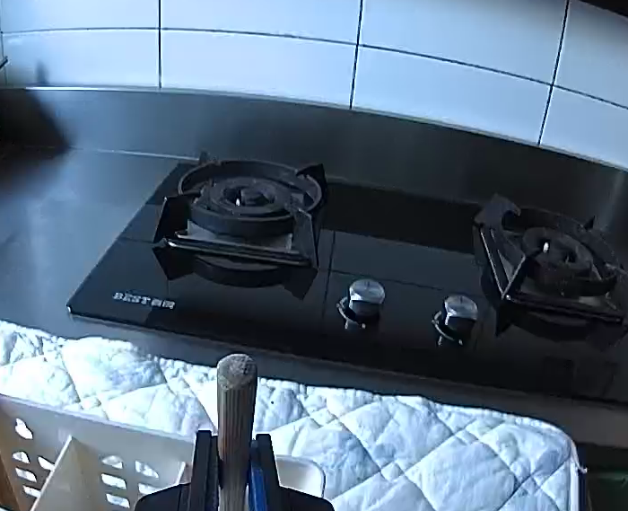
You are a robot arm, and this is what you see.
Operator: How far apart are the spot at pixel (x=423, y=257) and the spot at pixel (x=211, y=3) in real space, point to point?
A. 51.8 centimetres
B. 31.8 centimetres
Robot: A.
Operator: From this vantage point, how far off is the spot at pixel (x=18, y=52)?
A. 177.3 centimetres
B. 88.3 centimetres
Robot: B.
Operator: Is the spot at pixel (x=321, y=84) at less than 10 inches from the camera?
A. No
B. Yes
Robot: A.
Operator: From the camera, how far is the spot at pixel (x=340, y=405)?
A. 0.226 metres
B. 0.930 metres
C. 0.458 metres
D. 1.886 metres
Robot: C.
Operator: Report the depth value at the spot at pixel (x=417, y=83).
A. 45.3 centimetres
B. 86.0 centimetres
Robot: B.
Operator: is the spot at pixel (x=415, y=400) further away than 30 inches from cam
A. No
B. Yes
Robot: A.
